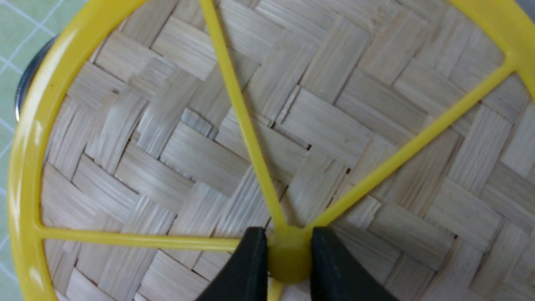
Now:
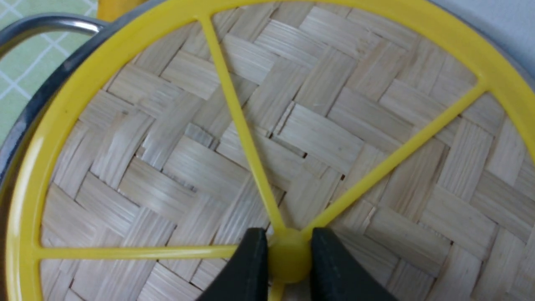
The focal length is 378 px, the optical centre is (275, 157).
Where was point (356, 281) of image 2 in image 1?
on the gripper
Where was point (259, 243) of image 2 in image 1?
on the gripper
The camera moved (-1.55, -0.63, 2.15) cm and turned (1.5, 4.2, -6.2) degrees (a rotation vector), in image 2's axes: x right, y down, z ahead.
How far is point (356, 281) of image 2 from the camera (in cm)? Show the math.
Match in image 1: it moves with the camera, so can't triangulate
Depth by eye ≈ 8.3 cm
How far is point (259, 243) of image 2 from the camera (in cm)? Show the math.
Match in image 1: it moves with the camera, so can't triangulate
Depth by eye ≈ 10.2 cm
